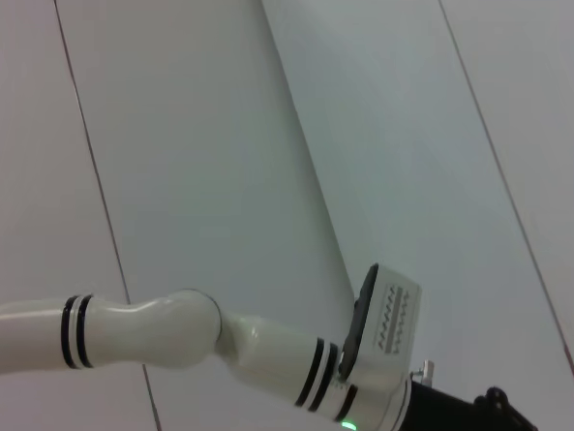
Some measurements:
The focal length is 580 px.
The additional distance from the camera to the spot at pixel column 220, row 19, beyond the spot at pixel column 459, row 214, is 33 cm.
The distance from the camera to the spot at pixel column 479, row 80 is 73 cm.
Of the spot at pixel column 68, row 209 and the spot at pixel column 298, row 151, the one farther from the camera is the spot at pixel column 298, row 151.
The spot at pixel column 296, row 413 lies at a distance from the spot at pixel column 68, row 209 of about 50 cm.
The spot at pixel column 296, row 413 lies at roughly 100 cm from the camera.
